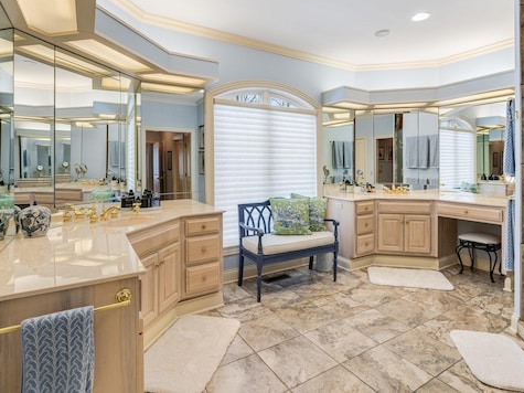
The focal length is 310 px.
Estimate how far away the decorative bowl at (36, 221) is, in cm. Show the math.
Edge pixels: (17, 219), (51, 219)
Physical size ≈ 19.7 cm
Size in the image = 51 - 17 = 34 px
Distance from the camera = focal length · physical size / size in the image = 310 · 19.7 / 34 = 179.6 cm
